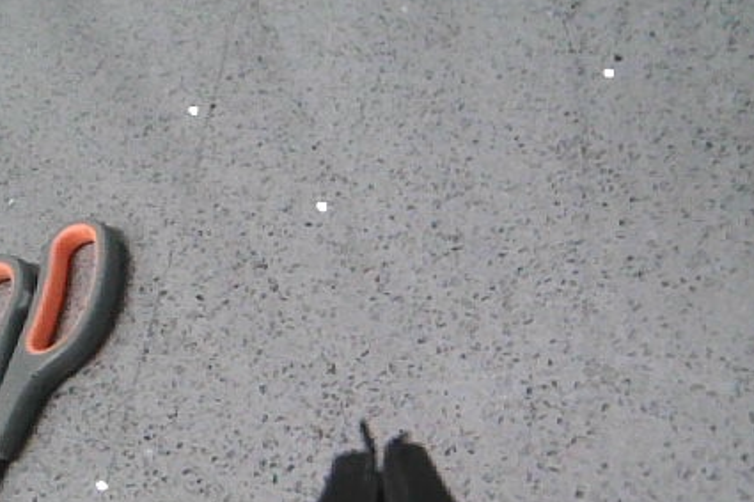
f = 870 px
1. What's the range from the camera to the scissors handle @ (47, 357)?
0.322 m.
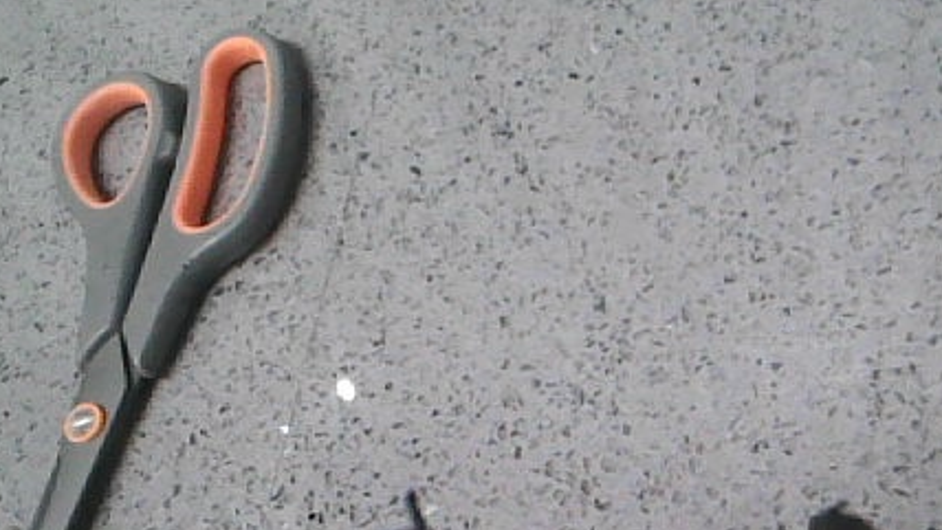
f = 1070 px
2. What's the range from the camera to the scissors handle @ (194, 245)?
0.289 m.
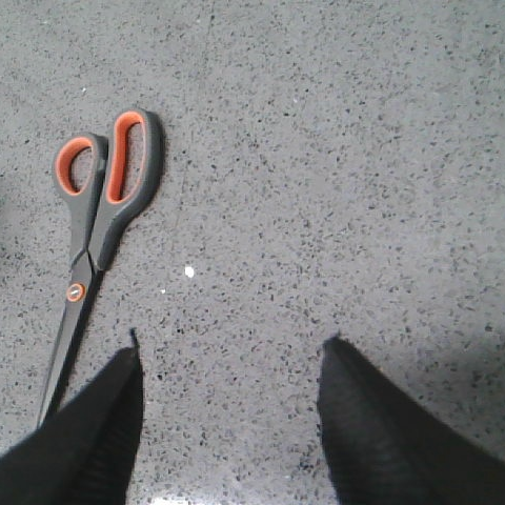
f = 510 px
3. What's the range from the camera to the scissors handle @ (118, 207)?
0.299 m.
